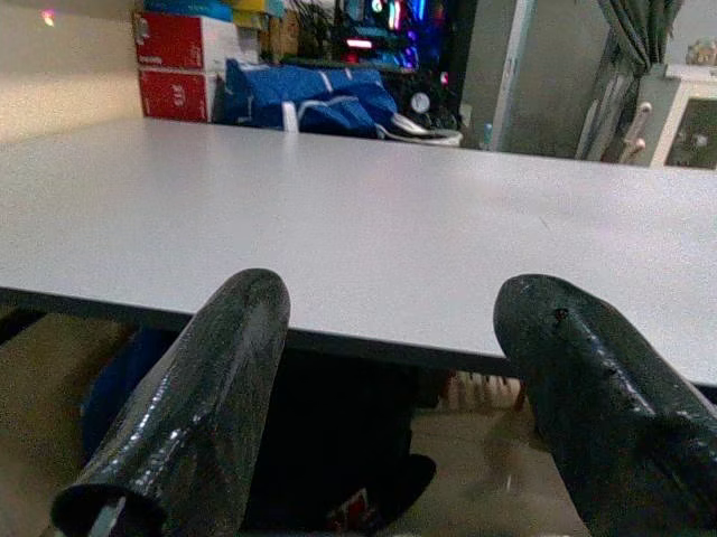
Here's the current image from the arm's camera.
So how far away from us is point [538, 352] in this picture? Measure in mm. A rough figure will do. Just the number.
85

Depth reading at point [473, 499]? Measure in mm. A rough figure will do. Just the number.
994

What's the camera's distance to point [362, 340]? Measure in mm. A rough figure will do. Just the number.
280

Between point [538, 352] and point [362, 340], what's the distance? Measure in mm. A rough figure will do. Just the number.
200

